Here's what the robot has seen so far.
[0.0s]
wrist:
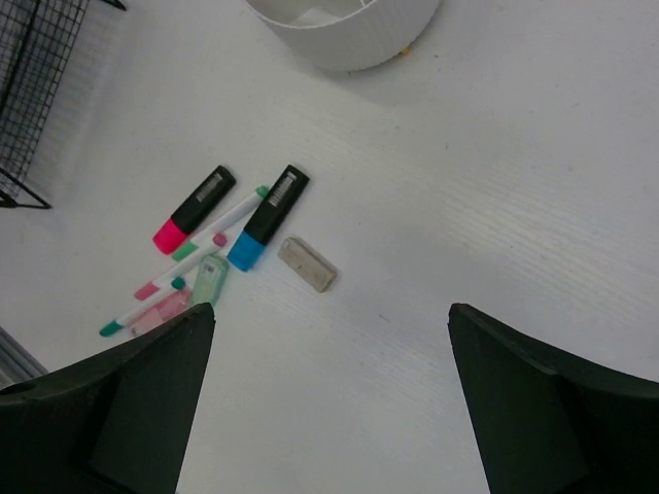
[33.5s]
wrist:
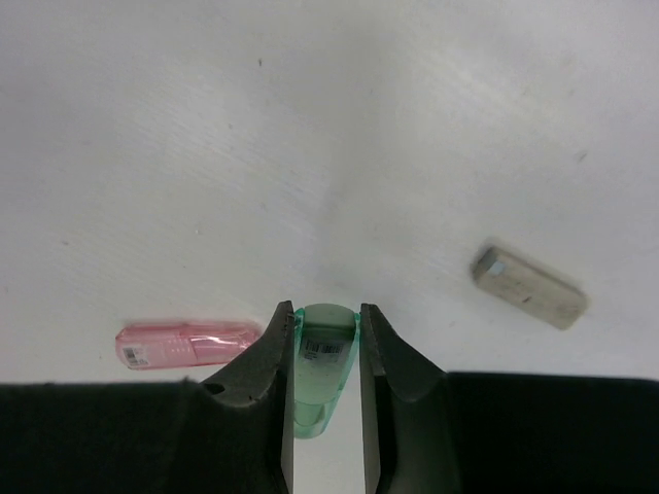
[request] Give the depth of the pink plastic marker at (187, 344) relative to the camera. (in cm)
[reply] 22.8cm
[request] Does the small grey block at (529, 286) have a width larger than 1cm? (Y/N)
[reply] Y
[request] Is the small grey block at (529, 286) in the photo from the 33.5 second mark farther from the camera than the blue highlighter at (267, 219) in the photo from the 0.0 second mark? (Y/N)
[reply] N
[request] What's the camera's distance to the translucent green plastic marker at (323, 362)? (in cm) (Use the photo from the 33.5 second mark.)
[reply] 15.1cm
